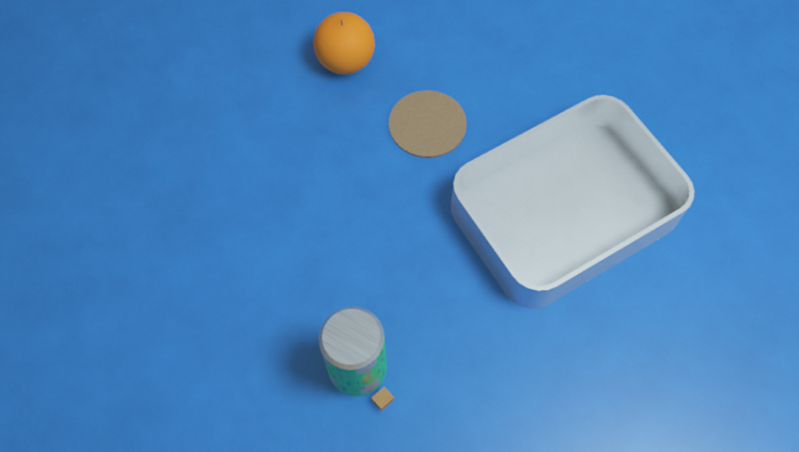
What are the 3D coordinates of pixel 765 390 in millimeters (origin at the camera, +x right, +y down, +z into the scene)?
(410, 184, 893)

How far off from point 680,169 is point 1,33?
92.9cm

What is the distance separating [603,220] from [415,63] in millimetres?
333

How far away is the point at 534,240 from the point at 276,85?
15.90 inches

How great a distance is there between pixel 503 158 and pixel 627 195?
0.533ft

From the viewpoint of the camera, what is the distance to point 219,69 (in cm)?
108.5

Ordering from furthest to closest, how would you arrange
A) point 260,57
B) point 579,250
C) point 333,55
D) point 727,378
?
point 260,57 > point 333,55 > point 579,250 > point 727,378

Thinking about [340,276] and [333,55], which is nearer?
[340,276]

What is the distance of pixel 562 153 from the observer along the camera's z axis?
1.022 metres

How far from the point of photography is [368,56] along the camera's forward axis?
104.4cm

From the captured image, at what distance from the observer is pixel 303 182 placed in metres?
1.010

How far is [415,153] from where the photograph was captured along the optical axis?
1.022 m

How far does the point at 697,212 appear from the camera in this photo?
3.240ft

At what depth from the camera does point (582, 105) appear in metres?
0.983

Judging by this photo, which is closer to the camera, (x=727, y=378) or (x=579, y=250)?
(x=727, y=378)

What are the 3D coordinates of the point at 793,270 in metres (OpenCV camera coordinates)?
(0.472, 0.054, 0.954)

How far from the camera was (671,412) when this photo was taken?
2.895 ft
